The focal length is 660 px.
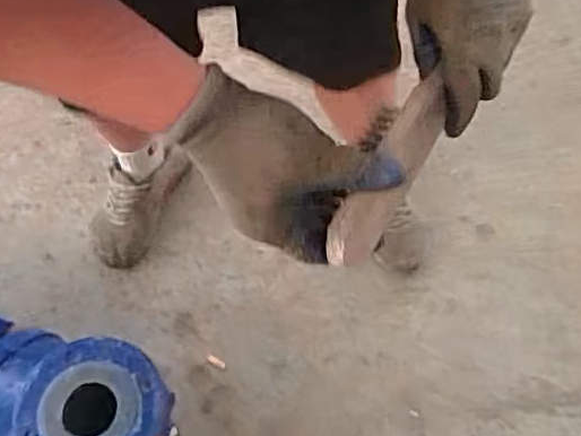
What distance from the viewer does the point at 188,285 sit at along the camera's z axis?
135.2cm

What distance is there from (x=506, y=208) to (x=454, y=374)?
1.148 ft

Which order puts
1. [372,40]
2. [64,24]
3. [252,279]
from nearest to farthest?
[64,24] < [372,40] < [252,279]

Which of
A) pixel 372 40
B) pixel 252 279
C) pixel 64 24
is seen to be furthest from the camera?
pixel 252 279

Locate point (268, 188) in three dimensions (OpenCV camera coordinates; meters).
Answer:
(-0.012, -0.020, 0.431)

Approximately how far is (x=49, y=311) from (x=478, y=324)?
0.82 meters

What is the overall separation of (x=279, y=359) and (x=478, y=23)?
94.5cm

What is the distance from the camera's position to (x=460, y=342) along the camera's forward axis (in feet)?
4.09

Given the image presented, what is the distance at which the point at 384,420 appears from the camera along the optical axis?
1.23 m

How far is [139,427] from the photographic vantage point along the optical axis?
88.1 centimetres

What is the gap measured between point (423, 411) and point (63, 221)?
798 millimetres

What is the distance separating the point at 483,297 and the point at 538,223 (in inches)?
7.84

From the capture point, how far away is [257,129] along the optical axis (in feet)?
1.38

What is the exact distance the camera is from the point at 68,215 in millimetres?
1407

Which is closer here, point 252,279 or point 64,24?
point 64,24

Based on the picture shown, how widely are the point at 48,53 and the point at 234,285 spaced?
3.134 ft

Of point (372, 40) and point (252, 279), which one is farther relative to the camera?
point (252, 279)

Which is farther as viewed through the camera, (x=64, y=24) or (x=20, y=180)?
(x=20, y=180)

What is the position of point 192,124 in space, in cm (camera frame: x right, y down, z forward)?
(-5.8, -5.9, 42.3)

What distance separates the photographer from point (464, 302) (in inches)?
49.94

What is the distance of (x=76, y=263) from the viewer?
1389 millimetres

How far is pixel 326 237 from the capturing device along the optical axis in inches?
17.55

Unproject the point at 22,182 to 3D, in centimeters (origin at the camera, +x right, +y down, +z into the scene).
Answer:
(-53.1, -7.8, 143.5)
